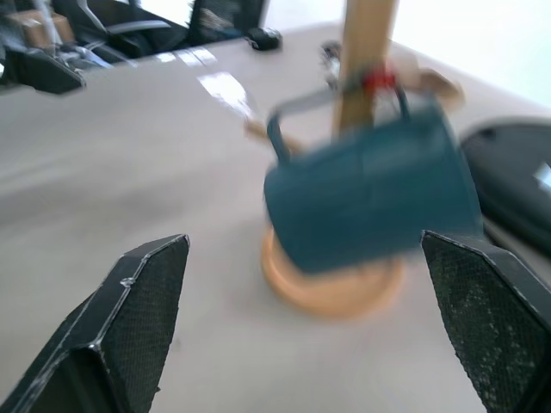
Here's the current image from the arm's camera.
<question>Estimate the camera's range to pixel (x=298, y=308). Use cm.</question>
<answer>26.8 centimetres.</answer>
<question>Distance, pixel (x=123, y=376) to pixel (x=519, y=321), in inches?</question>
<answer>2.9 inches.</answer>
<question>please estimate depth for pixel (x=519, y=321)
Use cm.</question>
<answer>6.3 centimetres.</answer>
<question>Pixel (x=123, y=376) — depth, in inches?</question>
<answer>2.5 inches.</answer>
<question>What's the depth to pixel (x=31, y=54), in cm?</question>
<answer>25.0 centimetres.</answer>
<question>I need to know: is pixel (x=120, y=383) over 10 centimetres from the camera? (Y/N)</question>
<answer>N.</answer>
